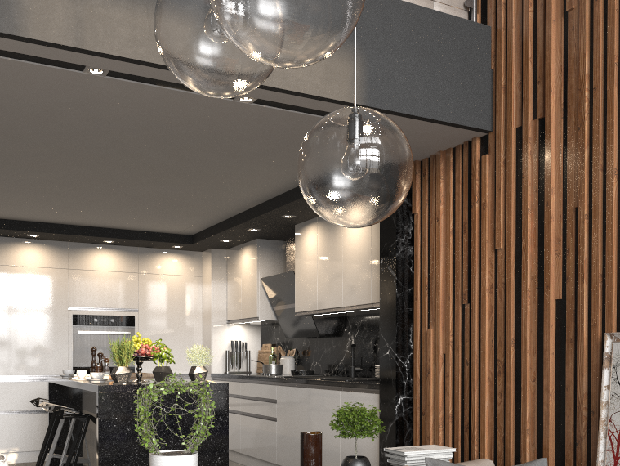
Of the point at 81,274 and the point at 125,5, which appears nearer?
the point at 125,5

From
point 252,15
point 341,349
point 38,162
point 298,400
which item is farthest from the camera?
point 341,349

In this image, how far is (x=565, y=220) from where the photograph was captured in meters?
3.74

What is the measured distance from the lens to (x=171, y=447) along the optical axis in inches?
185

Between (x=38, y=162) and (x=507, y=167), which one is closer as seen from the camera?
(x=507, y=167)

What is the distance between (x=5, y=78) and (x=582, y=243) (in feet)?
9.49

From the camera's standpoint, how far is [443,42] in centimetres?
421

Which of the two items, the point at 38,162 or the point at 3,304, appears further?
the point at 3,304

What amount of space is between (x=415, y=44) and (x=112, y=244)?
4741mm

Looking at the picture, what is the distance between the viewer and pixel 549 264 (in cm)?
375

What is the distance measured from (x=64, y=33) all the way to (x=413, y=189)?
2462 millimetres

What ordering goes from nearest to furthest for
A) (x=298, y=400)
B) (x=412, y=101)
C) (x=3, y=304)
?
1. (x=412, y=101)
2. (x=298, y=400)
3. (x=3, y=304)

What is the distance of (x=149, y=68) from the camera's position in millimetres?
3456

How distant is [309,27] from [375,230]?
442 centimetres

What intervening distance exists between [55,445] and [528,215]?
13.1ft

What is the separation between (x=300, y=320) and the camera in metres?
6.92

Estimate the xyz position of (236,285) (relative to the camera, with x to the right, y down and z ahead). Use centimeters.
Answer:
(-80, 58, 786)

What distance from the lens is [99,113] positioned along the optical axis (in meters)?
4.06

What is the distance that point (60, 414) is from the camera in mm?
4957

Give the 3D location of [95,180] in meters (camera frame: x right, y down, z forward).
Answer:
(-1.60, -0.38, 5.51)

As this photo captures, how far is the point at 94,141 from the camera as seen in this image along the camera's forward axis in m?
4.55

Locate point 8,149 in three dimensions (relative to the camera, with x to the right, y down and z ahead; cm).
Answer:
(-190, -51, 473)

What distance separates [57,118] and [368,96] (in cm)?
172
